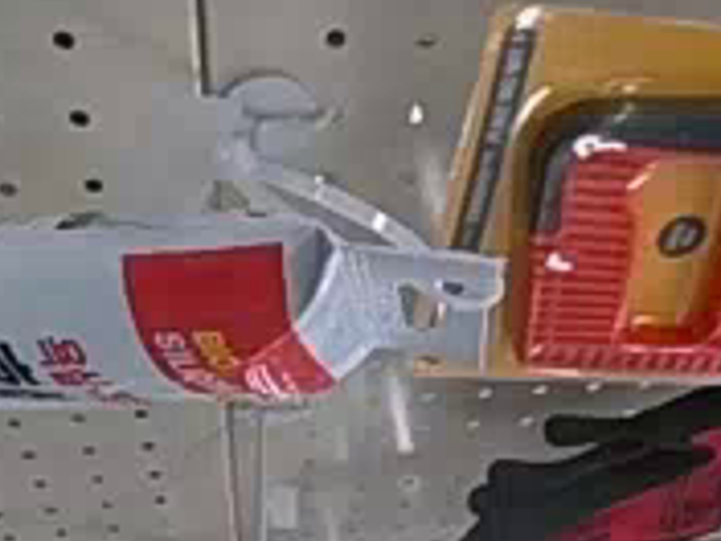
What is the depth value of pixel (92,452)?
About 43.8 cm

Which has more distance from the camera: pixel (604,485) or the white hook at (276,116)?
Pixel (604,485)

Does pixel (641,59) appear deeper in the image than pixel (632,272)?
No

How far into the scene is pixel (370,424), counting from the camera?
About 45.4 cm

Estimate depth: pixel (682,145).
About 22.1 cm

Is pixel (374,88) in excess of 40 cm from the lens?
No

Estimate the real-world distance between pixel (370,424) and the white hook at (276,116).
About 20.5 cm

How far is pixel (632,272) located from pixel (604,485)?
About 16.9 cm

